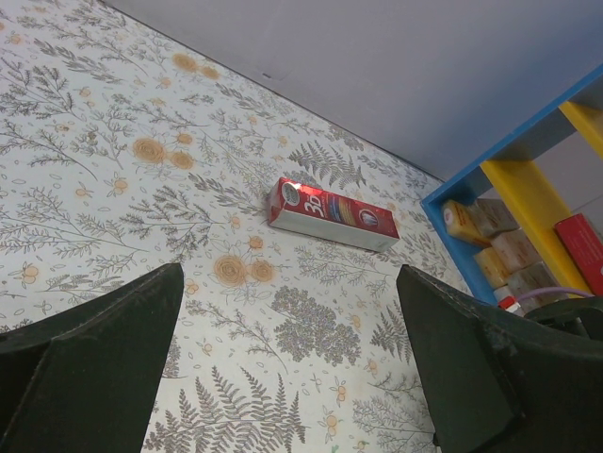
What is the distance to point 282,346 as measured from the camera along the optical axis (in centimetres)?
41.2

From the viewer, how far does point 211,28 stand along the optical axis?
605mm

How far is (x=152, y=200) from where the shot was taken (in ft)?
1.395

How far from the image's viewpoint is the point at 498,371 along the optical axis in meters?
0.078

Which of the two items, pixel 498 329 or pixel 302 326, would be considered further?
pixel 302 326

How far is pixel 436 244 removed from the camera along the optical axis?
667 mm

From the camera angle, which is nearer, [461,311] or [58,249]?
[461,311]

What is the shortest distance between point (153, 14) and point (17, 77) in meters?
0.260

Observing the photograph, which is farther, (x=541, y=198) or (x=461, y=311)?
(x=541, y=198)

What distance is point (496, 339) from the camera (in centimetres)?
7.9

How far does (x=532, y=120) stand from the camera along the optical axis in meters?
0.541

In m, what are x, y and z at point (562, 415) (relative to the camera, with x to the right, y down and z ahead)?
(0.045, 0.031, 0.061)

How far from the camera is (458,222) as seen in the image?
670mm

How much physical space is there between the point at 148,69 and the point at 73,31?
0.103 metres

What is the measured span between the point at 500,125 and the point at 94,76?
713 millimetres

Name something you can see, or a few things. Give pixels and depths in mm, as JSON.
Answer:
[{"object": "red carton", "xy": [332, 215], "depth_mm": 507}]

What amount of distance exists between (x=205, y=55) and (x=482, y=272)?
61.9 centimetres

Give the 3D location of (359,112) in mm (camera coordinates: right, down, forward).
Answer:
(127, -227, 718)
